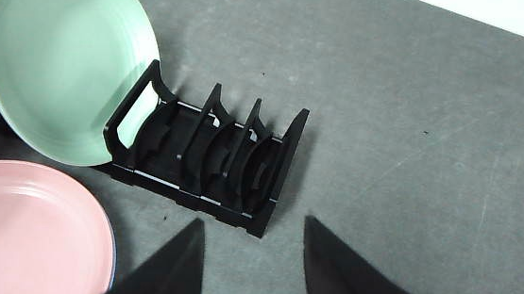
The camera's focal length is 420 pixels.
wrist cam up-down from the gripper's centerline to the pink plate at pixel <30, 251> - Down: 7 inches.
finger-to-rack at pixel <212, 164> gap - 13 inches.
the green plate at pixel <68, 39> from gripper fingertips - 15 inches.
lens-to-pink plate at pixel <30, 251> distance - 15 inches.
